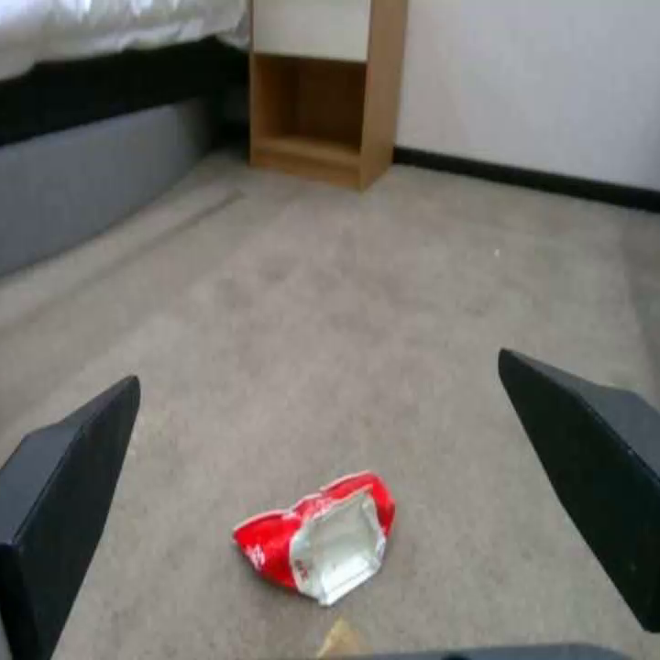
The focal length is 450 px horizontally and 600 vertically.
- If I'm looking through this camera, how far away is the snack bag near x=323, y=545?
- approx. 44.3 centimeters
